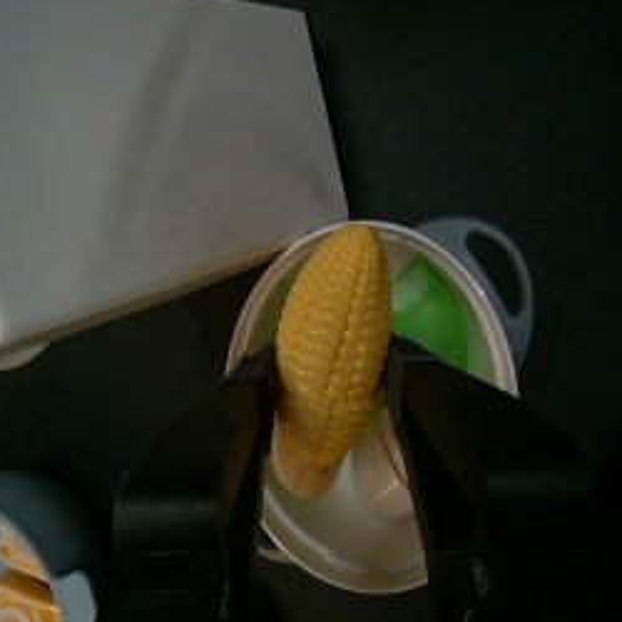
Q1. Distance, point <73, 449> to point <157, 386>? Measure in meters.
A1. roughly 0.082 meters

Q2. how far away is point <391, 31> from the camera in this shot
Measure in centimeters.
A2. roughly 19.6 centimeters

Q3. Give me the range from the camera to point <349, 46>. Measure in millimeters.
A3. roughly 201 millimeters

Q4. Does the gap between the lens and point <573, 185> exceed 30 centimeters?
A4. no

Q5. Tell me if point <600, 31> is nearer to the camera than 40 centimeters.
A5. yes

